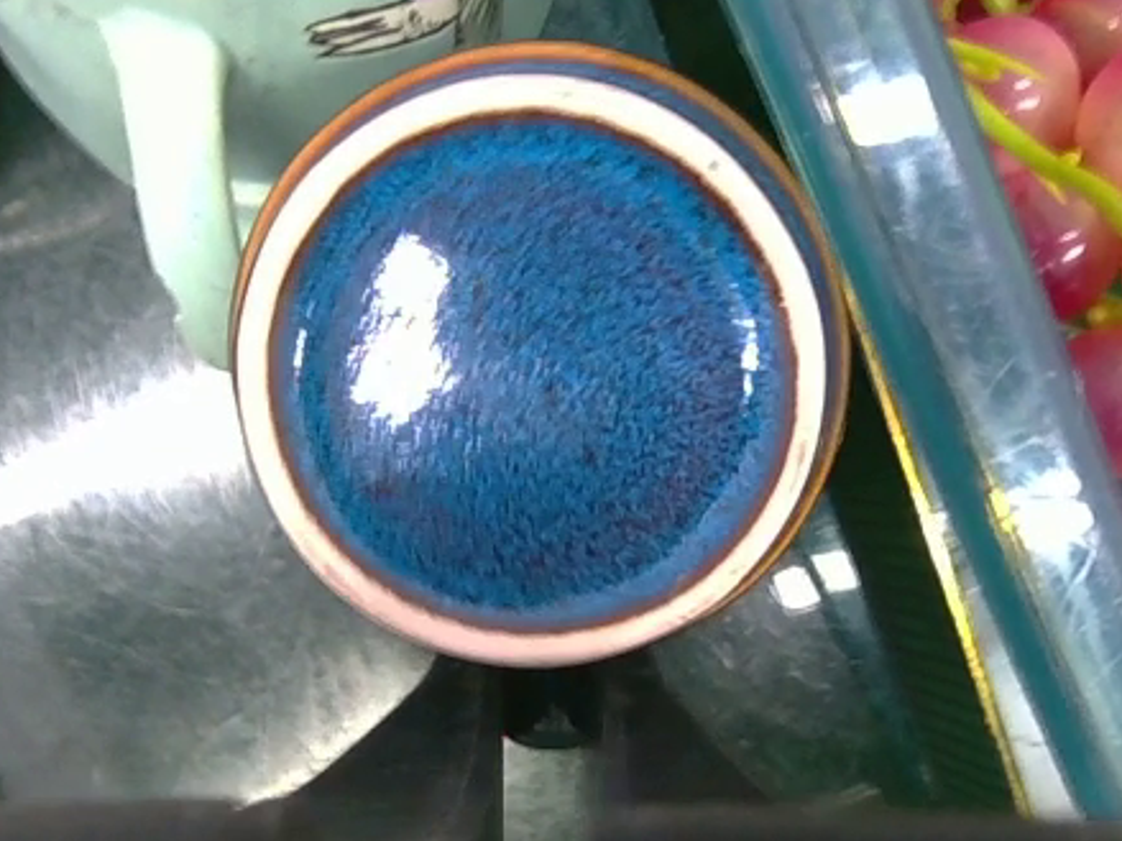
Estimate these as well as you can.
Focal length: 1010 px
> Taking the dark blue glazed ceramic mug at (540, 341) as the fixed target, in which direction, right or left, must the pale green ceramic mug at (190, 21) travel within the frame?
right
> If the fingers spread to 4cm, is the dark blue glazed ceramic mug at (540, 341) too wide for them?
yes
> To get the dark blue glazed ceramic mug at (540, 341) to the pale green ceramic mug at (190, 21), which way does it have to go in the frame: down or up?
up
